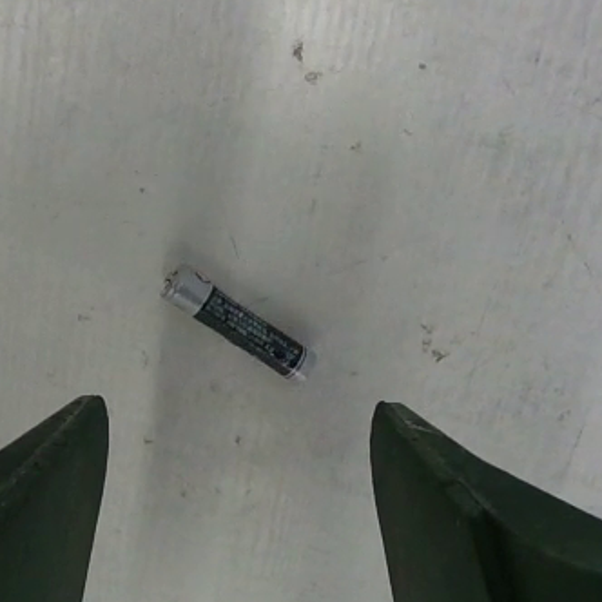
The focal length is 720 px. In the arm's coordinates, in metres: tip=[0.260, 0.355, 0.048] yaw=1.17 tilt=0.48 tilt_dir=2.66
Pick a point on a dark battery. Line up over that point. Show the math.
Dark battery: at (238, 325)
Going straight down, the gripper lands at: (231, 350)
Offset right in the image ~ 0.001 m
Offset up in the image ~ 0.007 m
Image right, in the arm's axes = (cos(yaw), sin(yaw)) = (cos(1.17), sin(1.17)) = (0.390, 0.921)
Image up, in the arm's axes = (-sin(yaw), cos(yaw)) = (-0.921, 0.390)
Move = offset right * image right + offset up * image up = 0.001 * (0.390, 0.921) + 0.007 * (-0.921, 0.390) = (-0.006, 0.004) m
Goal = tip + move = (0.260, 0.355) + (-0.006, 0.004) = (0.254, 0.359) m
Distance to move = sqrt((-0.006)**2 + 0.004**2) = 0.007 m
Lined up before moving (within 0.02 m)? 0.007 < 0.02, so yes
